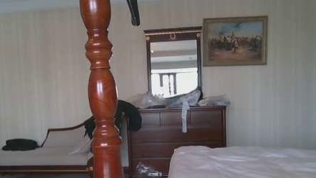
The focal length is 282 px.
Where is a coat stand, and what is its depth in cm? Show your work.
Location: (102, 97)
Opposite edges: (87, 87), (114, 85)
Span in pixels = √((114 - 87)² + (87 - 85)²) = 27 px
Actual span ≈ 7.1 cm
Distance = focal length · actual span / span in pixels = 282 · 7.1 / 27 = 74.2 cm
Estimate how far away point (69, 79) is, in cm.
391.5
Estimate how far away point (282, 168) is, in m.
1.258
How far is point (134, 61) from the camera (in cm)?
377.7
